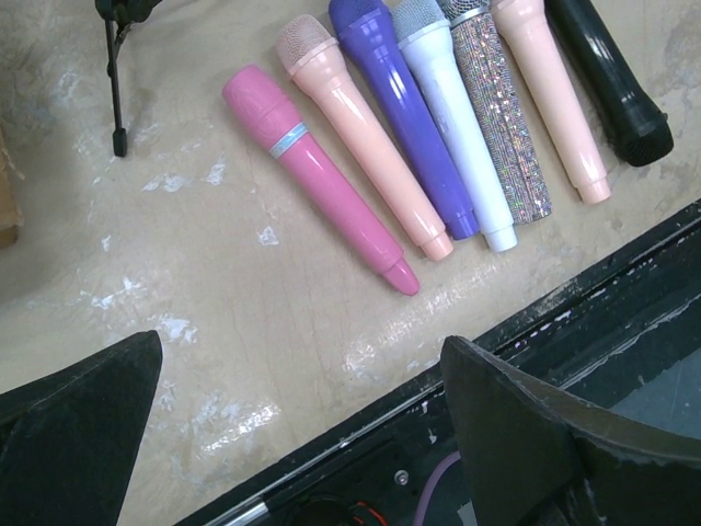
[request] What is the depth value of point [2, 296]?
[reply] 36.0 centimeters.
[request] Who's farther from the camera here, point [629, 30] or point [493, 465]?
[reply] Point [629, 30].
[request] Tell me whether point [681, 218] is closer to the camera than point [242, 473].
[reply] No.
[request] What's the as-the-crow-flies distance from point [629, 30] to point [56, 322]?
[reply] 61.0 centimeters.
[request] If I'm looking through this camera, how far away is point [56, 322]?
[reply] 37.1 centimeters.
